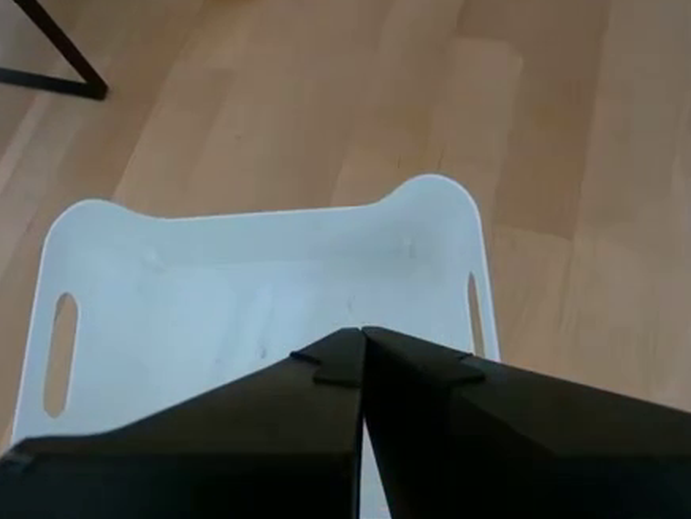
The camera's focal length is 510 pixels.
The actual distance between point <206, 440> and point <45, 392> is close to 305 millimetres.
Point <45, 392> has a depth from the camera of 289 millimetres.
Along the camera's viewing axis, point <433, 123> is 356 millimetres out.
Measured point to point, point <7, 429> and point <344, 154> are 267 millimetres apart.
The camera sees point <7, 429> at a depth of 281 millimetres.
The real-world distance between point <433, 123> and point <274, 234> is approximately 133 millimetres.
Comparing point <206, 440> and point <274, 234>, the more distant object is point <274, 234>.
